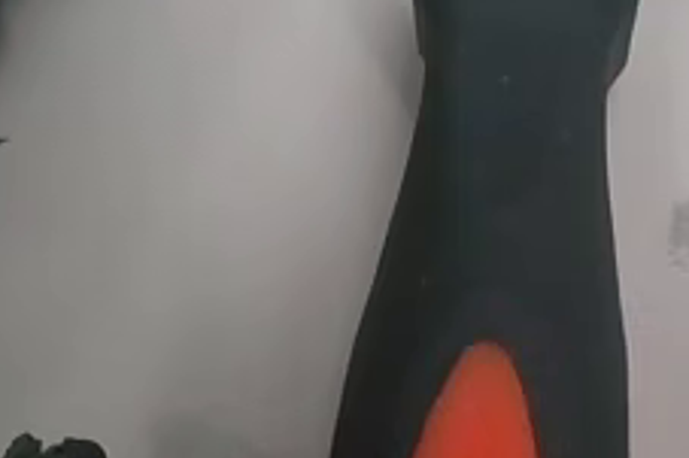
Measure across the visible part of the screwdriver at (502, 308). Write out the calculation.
True size ≈ 2.0 cm
Edge pixels: (371, 297), (619, 319)
Size in pixels = √((619 - 371)² + (319 - 297)²) = 249 px
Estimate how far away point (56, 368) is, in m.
0.111
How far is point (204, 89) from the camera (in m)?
0.120
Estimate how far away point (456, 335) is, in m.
0.092
